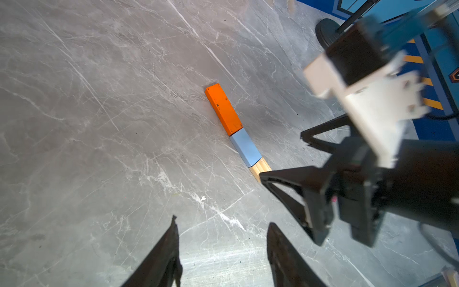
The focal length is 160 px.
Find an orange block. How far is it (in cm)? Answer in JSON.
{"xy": [215, 95], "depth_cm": 28.9}
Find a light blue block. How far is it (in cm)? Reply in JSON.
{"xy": [241, 140], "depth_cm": 28.3}
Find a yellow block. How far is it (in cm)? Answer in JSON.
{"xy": [260, 166], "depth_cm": 28.2}
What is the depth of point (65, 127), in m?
0.214
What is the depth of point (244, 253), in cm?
25.1
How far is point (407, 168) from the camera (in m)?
0.122
